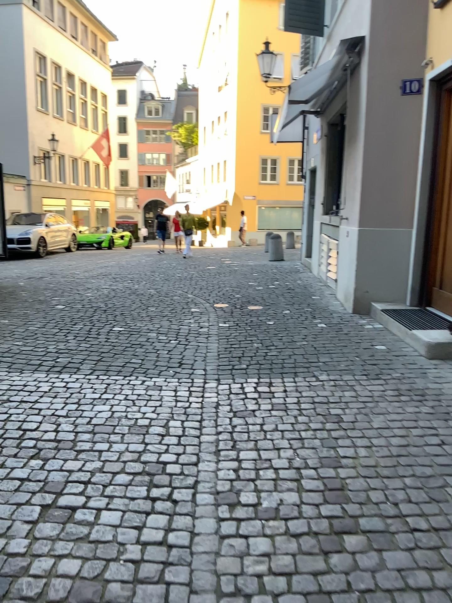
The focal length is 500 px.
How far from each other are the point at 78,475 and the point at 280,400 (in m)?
1.45

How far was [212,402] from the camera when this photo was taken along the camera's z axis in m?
3.31

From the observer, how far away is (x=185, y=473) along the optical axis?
2.42 metres

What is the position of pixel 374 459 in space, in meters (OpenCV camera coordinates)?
(0.75, 0.82, 2.50)

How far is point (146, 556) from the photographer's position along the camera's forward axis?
1.83 m

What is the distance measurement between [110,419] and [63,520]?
1.00 meters

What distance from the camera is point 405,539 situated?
6.25 feet

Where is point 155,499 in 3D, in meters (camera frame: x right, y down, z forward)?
(-0.30, 0.89, 2.19)

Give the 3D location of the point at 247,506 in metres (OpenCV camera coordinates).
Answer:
(0.09, 0.91, 2.15)

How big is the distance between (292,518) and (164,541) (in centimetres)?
52

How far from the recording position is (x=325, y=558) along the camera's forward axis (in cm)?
182

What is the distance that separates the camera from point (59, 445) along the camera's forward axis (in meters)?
2.62

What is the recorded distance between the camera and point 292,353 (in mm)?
4340

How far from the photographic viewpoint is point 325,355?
13.9 ft

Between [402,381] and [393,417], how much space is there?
25.4 inches

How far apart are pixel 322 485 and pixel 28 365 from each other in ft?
8.43

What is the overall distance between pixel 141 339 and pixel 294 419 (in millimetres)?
2131

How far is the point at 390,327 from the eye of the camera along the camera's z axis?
4961mm
